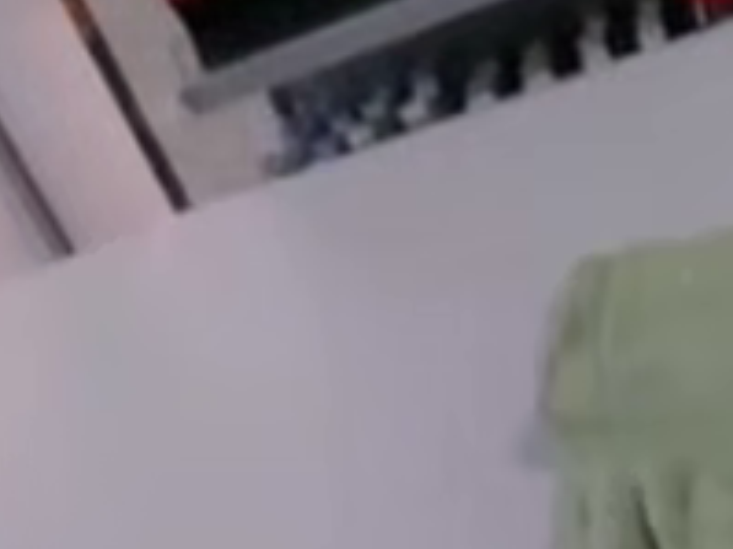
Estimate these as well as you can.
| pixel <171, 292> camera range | 69.5 cm. |
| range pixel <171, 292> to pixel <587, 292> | 28.9 cm. |
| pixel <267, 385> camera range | 54.9 cm. |
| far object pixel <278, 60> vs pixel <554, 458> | Pixel <278, 60>. |
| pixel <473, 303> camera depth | 53.0 cm. |
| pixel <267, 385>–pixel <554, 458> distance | 18.1 cm. |
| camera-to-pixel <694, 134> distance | 58.1 cm. |
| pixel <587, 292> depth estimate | 48.6 cm. |
